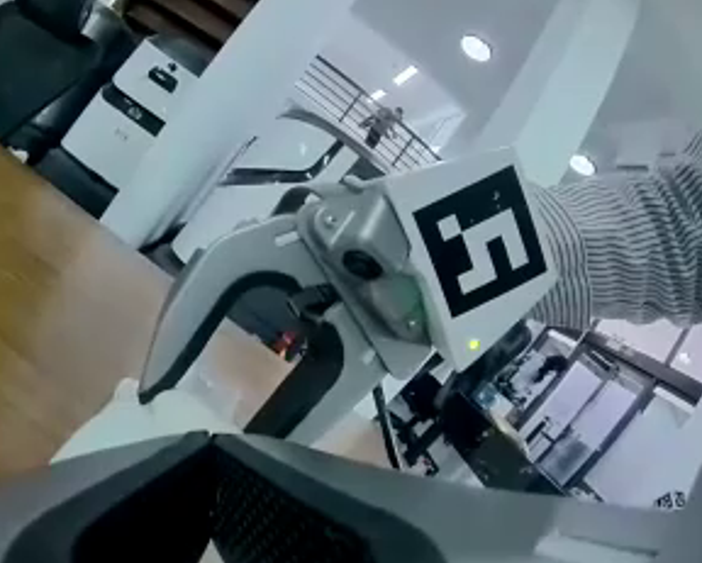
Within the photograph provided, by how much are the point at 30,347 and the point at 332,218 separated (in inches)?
8.21

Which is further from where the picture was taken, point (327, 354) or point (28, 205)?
point (28, 205)

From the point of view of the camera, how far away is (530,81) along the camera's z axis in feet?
3.798

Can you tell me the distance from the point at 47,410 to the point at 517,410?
158.2 cm

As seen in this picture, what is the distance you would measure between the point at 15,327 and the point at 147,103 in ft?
5.568

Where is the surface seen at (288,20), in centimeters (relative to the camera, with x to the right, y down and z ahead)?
(-16.8, -99.0, 121.4)

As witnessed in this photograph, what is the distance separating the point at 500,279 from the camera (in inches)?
7.32

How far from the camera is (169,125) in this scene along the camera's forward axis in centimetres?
96.0

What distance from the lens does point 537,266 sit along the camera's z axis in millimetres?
189

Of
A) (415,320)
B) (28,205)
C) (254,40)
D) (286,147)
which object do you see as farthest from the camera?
(286,147)

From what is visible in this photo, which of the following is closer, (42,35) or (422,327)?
(422,327)

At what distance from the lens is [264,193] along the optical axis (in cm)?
132.2

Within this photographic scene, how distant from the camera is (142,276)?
0.415 meters

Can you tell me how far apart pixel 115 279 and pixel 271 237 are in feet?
0.915

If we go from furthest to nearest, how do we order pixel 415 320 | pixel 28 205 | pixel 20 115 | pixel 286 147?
1. pixel 286 147
2. pixel 20 115
3. pixel 28 205
4. pixel 415 320

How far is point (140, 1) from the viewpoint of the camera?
2.012 metres

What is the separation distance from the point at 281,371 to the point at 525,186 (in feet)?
1.416

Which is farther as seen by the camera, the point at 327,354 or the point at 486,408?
the point at 486,408

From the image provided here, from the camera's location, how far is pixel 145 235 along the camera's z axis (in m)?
1.434

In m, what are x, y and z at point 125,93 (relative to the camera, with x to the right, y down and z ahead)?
(-1.012, -0.921, 1.385)

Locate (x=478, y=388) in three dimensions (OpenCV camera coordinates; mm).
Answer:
(487, 392, 1424)

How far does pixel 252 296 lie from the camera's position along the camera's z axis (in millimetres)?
1333

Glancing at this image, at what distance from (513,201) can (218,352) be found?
352 mm
